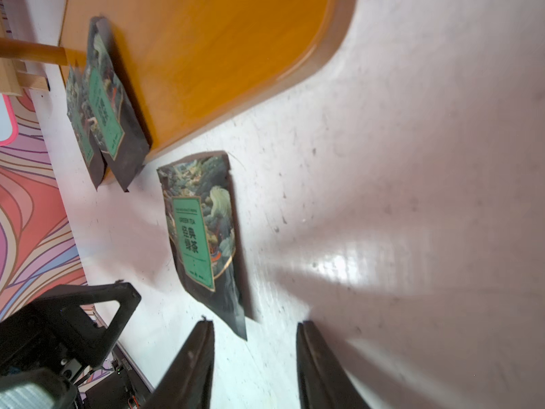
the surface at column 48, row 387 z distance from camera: 9.0 cm
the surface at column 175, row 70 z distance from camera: 10.1 cm
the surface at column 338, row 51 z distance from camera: 6.6 cm
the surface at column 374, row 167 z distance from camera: 6.7 cm
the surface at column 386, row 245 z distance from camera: 7.0 cm
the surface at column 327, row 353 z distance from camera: 7.3 cm
